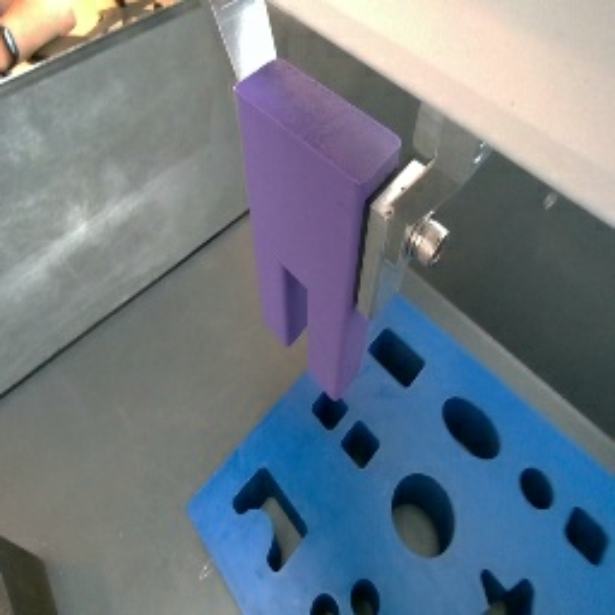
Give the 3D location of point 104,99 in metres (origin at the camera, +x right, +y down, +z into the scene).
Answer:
(-0.230, -0.183, 0.435)

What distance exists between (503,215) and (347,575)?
0.881ft

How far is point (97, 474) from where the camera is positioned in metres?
0.340

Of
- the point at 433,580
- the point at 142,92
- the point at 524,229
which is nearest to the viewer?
the point at 433,580

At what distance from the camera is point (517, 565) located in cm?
23.9

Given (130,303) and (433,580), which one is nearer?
(433,580)

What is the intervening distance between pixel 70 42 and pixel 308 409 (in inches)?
34.42

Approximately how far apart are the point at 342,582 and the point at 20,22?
1.011 metres

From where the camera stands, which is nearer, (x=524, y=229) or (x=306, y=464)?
(x=306, y=464)

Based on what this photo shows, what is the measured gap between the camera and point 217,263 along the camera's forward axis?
46.2 centimetres

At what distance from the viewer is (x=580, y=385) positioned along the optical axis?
0.330 metres

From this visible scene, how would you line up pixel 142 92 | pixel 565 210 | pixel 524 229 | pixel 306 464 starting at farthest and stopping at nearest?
1. pixel 142 92
2. pixel 524 229
3. pixel 565 210
4. pixel 306 464

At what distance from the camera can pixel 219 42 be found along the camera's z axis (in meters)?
0.495

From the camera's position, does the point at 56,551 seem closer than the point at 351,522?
No

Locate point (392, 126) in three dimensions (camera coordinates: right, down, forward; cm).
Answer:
(9.9, -14.6, 40.1)

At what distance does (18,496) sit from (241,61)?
367mm

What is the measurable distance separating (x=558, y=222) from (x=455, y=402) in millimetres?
143

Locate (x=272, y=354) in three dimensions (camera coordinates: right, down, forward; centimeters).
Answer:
(-2.9, 3.6, 39.1)

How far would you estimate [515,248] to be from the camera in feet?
1.120

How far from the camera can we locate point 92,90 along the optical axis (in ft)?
1.415

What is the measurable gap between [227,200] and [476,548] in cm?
39.3

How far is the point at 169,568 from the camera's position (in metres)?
0.298

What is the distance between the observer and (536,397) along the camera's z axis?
13.66 inches
